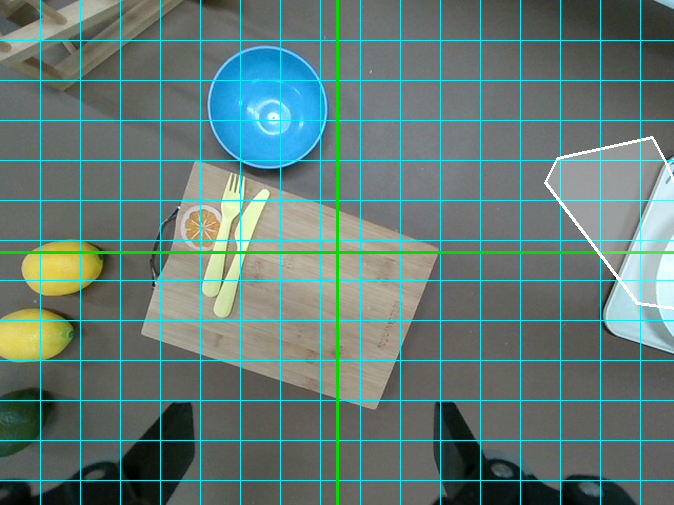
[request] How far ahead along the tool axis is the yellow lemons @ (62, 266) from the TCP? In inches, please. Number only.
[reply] 12.4
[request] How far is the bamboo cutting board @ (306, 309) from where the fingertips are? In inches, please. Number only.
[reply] 14.7
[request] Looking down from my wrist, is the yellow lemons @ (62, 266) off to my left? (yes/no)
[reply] Yes
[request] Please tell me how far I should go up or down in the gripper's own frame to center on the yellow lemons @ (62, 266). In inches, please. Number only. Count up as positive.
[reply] 0.9
